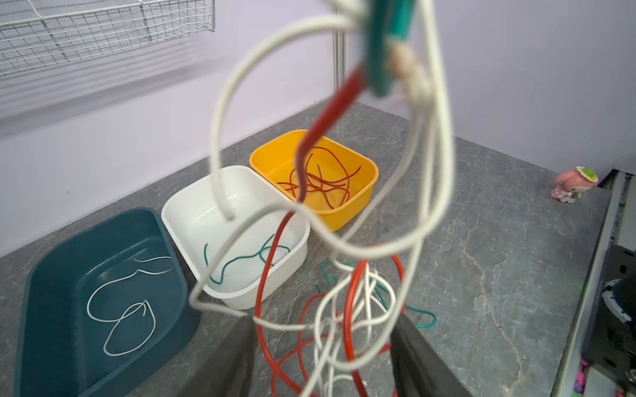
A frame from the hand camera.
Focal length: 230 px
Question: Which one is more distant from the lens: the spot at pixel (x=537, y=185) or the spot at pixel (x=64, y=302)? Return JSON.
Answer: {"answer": "spot at pixel (x=537, y=185)"}

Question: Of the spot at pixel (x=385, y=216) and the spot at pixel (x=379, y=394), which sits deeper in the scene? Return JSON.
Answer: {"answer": "spot at pixel (x=385, y=216)"}

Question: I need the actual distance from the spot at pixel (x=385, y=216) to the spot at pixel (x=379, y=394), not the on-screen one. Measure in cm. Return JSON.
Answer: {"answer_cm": 24.5}

